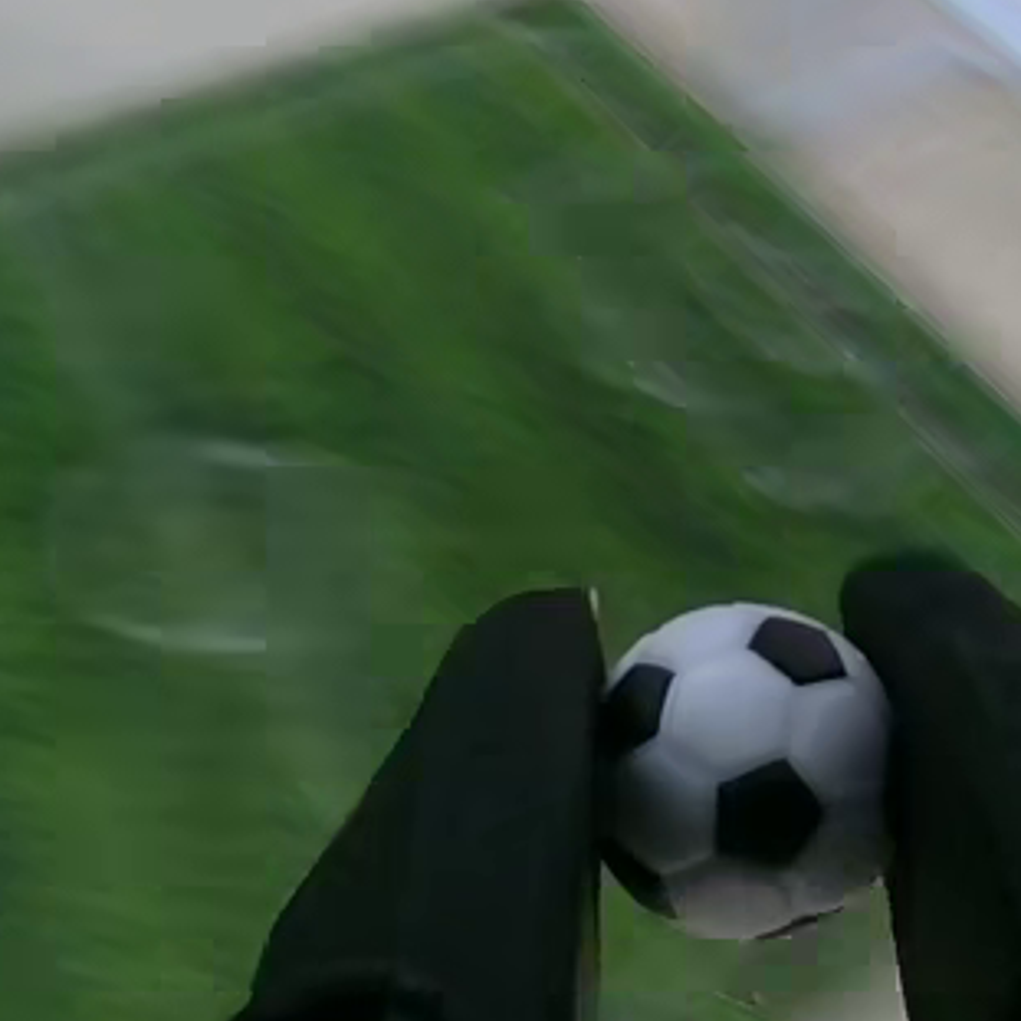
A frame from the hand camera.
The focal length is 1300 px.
Jaw opening for the soccer ball?
(a) 0.030 meters
(b) 0.051 meters
(c) 0.089 meters
(d) 0.017 meters
d
I'd like the distance from the camera to the soccer ball.
(a) 0.157 meters
(b) 0.303 meters
(c) 0.042 meters
(d) 0.081 meters
d
